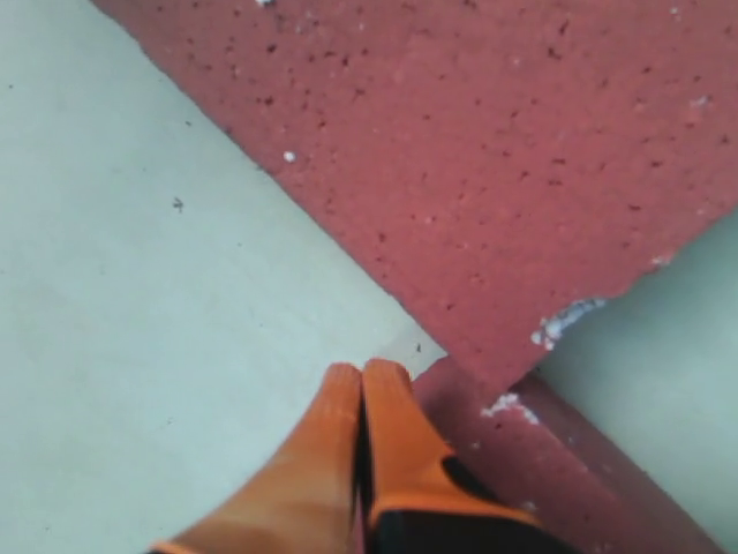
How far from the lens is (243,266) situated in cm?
18.0

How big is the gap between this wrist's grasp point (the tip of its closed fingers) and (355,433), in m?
0.031

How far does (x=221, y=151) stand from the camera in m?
0.173

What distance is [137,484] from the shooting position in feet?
0.668

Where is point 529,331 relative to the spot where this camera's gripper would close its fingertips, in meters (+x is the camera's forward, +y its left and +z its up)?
(0.003, -0.035, 0.015)

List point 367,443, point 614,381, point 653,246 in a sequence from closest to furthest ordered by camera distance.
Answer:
point 367,443 < point 653,246 < point 614,381

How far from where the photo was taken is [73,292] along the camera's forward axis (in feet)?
0.626

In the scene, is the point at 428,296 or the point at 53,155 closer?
the point at 428,296

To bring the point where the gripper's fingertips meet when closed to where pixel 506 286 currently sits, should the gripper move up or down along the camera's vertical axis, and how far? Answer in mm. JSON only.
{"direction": "up", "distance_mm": 25}

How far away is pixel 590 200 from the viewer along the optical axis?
0.115 meters

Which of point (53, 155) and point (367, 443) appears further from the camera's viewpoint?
point (53, 155)

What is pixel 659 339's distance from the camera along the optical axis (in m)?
0.169

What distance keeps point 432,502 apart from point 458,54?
8.1cm

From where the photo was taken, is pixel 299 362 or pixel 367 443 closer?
pixel 367 443

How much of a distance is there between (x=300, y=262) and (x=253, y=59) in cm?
7.5

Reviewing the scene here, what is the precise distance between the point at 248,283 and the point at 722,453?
15.5 cm

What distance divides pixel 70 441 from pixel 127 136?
4.36 inches

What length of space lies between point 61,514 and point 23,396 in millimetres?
47

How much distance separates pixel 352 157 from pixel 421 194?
1.6cm

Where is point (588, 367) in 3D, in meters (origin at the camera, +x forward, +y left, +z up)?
(0.173, -0.067, -0.035)

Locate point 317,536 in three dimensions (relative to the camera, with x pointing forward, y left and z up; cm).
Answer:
(6.1, 0.5, -3.0)

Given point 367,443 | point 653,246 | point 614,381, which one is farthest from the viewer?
point 614,381

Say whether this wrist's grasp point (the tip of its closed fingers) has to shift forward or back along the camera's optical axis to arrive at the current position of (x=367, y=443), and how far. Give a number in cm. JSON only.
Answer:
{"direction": "back", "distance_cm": 2.6}

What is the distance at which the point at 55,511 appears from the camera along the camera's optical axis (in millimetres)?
211

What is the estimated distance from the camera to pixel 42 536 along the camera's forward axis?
0.700 ft

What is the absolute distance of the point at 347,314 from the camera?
0.179m

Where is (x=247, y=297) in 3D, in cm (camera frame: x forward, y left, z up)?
(18.3, 3.9, -1.4)
